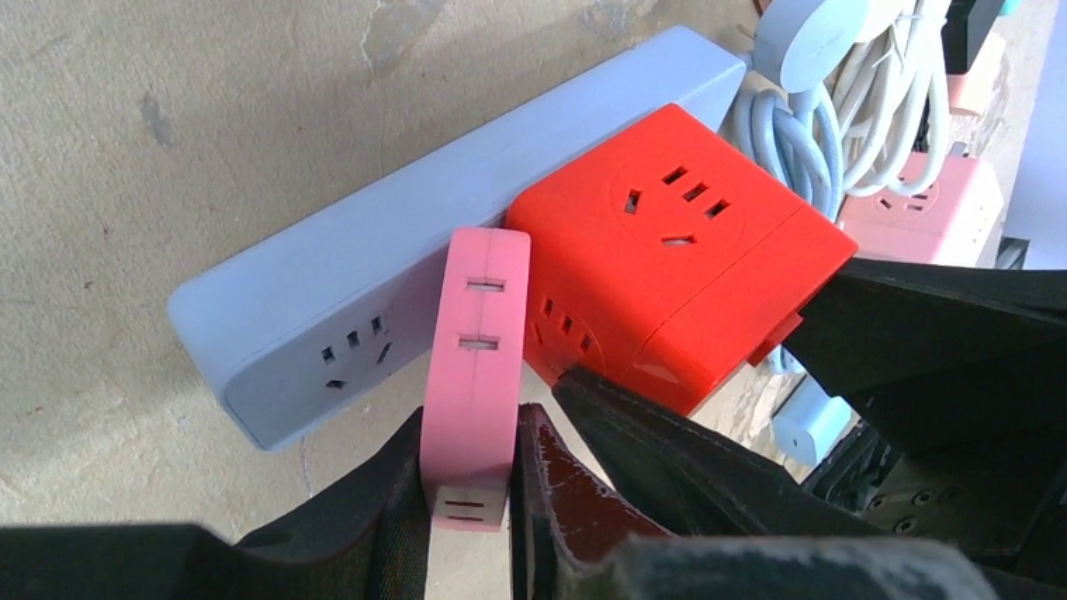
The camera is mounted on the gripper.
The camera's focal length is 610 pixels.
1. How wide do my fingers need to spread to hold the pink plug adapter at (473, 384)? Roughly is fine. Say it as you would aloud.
sixteen millimetres
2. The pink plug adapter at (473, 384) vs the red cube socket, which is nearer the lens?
the pink plug adapter
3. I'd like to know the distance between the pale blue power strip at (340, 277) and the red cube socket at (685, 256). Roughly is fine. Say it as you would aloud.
seventy-three millimetres
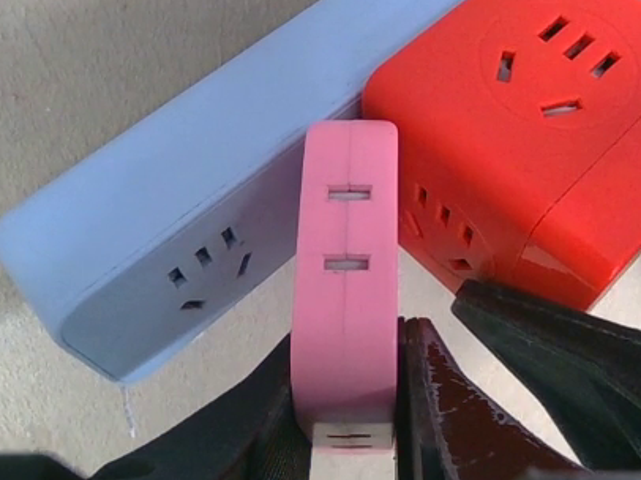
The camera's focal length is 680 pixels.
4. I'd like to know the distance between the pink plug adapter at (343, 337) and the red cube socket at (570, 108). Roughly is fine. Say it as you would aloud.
sixty-one millimetres
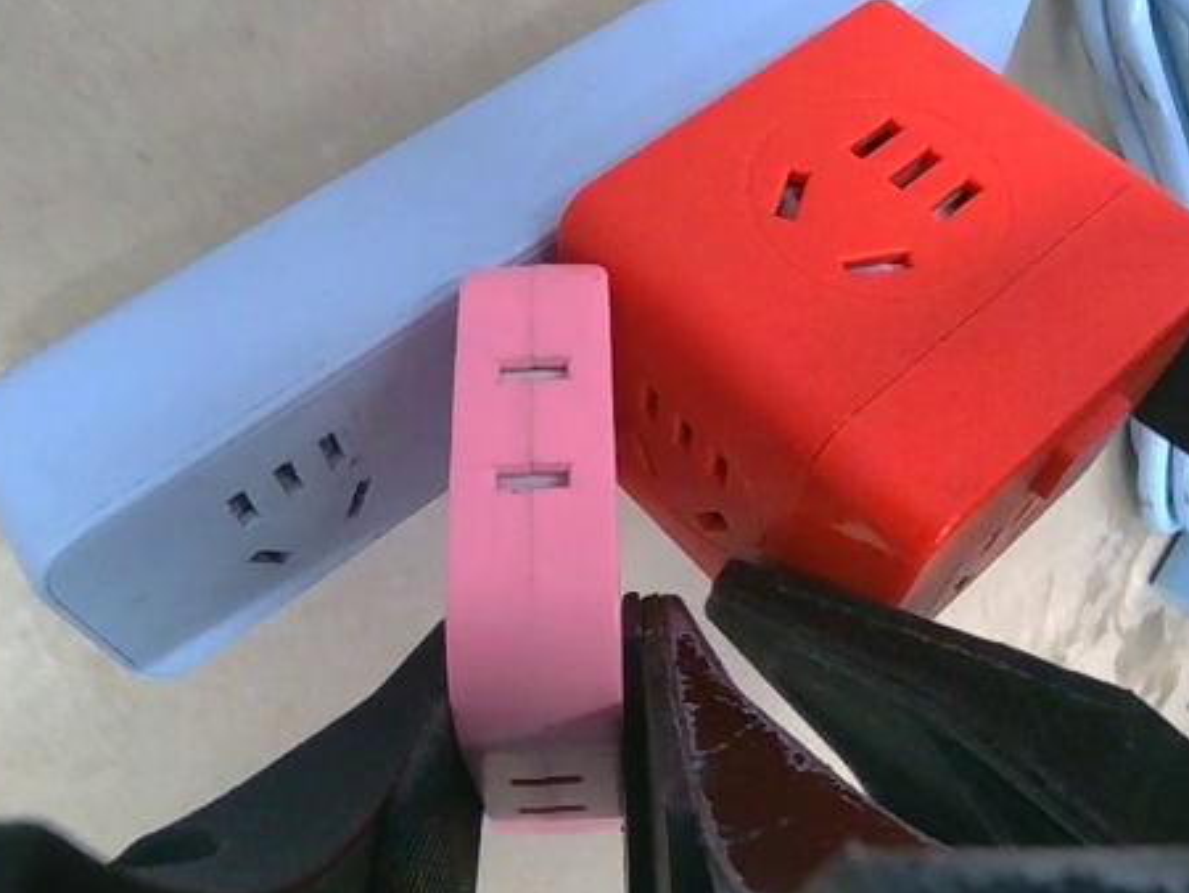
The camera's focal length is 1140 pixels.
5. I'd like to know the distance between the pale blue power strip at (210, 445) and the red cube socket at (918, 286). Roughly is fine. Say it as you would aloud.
seventy-nine millimetres
